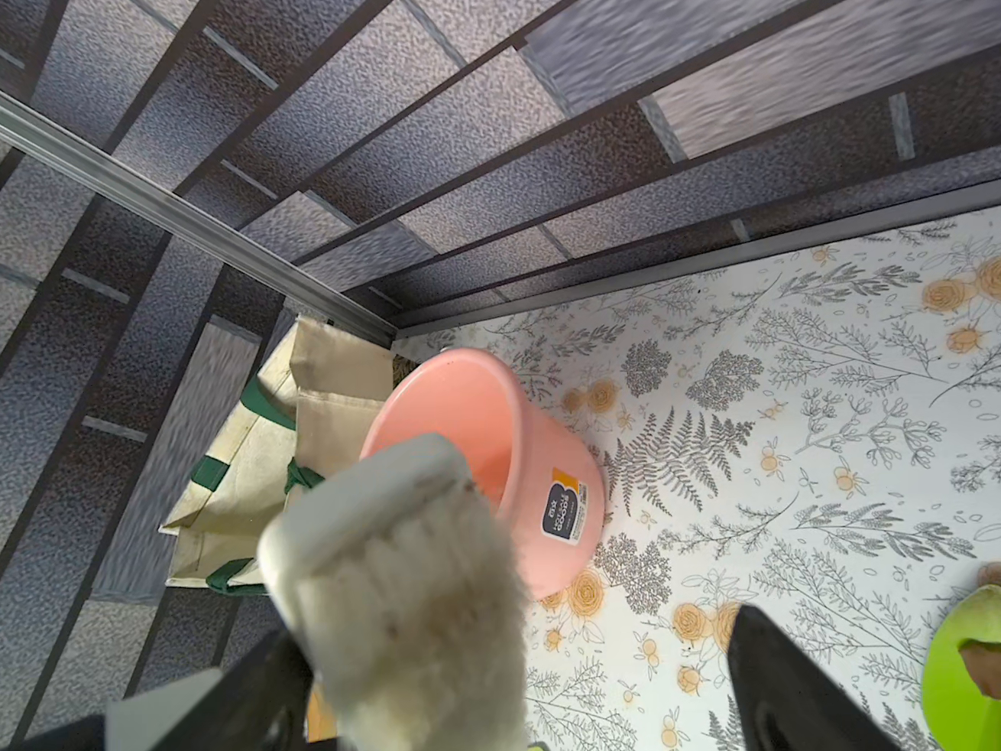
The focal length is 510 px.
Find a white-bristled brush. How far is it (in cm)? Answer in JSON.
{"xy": [394, 584], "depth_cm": 8.2}
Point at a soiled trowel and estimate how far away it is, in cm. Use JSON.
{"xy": [1000, 706], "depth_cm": 30.8}
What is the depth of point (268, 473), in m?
0.714
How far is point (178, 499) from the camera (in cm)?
69.0
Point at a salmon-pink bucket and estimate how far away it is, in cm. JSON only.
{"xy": [536, 473], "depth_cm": 41.8}
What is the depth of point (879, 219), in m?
0.478
